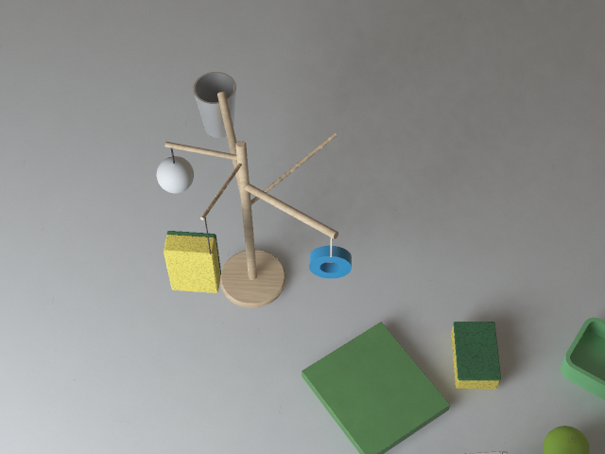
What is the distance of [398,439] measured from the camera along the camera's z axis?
163.5cm

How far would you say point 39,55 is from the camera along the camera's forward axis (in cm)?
213.4

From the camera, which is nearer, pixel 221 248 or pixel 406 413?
pixel 406 413

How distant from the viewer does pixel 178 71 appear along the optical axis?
2.106m

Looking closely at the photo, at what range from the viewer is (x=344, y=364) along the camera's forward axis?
1.709 metres

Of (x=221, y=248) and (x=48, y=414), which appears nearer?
(x=48, y=414)

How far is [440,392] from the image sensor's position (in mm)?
1703

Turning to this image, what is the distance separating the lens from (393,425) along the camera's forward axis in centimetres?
164.8

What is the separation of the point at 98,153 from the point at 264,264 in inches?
16.39

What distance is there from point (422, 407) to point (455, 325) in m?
0.153

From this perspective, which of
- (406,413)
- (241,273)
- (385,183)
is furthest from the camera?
(385,183)

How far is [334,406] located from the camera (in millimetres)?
1667

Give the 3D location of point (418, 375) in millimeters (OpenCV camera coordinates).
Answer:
(190, 243, 1697)

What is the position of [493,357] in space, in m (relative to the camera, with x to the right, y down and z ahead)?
(0.314, 0.213, 1.696)

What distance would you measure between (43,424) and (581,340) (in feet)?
2.969

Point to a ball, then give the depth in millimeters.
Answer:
[175, 174], 1553 millimeters

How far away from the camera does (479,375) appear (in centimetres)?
167.8

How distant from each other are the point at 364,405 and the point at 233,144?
0.468 m
